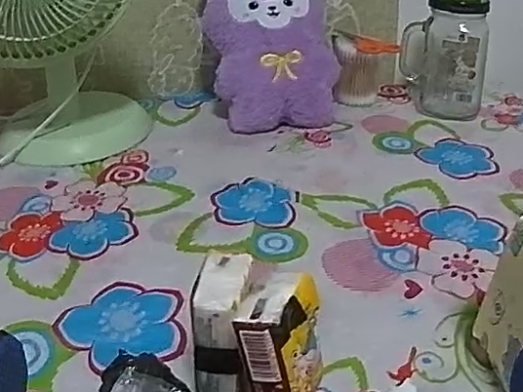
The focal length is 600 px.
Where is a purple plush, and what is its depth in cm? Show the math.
Position in the image: (274, 40)
Edge pixels: (216, 52), (325, 30)
Apparent size = sqrt((325 - 216)^2 + (52 - 30)^2) = 111 px
Real size ≈ 12.4 cm
Depth = focal length * real size / apparent size = 600 * 12.4 / 111 = 67.0 cm
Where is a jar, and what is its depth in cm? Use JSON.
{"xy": [454, 50], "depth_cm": 65.0}
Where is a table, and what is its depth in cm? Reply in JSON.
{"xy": [160, 254], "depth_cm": 44.5}
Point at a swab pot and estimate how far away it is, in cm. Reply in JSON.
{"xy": [356, 68], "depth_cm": 69.9}
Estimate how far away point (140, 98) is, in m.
0.761
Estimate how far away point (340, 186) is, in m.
0.538
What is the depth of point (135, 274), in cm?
42.0
